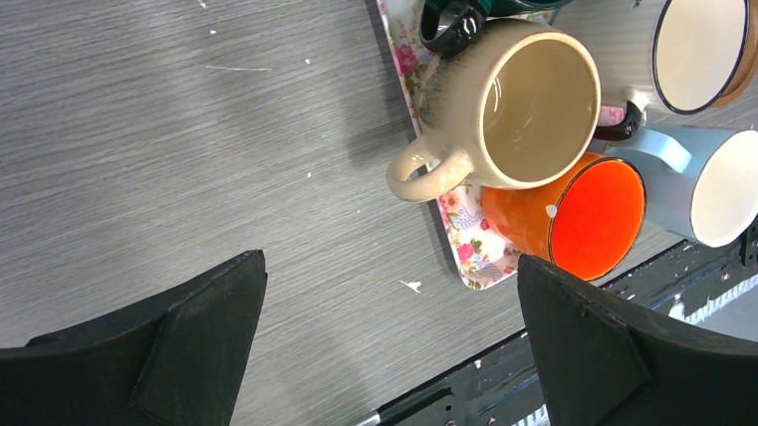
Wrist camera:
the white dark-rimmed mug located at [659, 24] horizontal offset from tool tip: Right by 15cm.
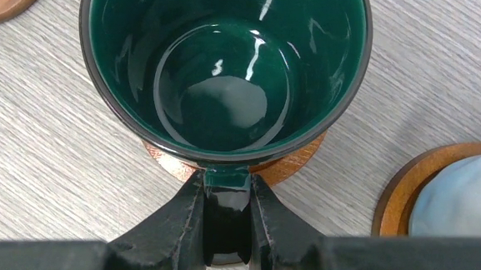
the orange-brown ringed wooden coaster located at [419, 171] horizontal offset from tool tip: Right by 10cm.
